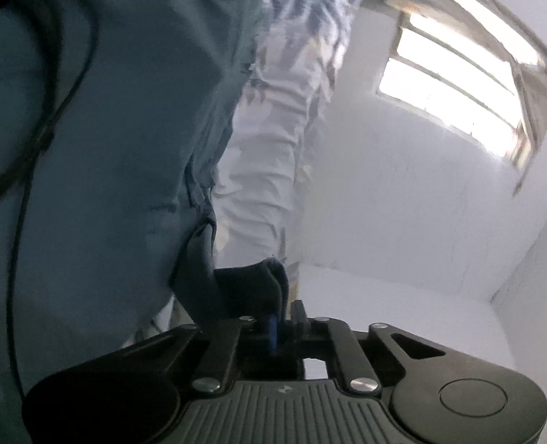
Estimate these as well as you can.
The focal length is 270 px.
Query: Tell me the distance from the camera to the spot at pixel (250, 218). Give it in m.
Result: 0.90
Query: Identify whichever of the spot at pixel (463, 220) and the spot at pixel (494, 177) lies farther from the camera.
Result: spot at pixel (463, 220)
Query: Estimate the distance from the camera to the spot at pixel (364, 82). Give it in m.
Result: 1.11
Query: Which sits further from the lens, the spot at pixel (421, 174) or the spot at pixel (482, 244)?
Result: spot at pixel (482, 244)
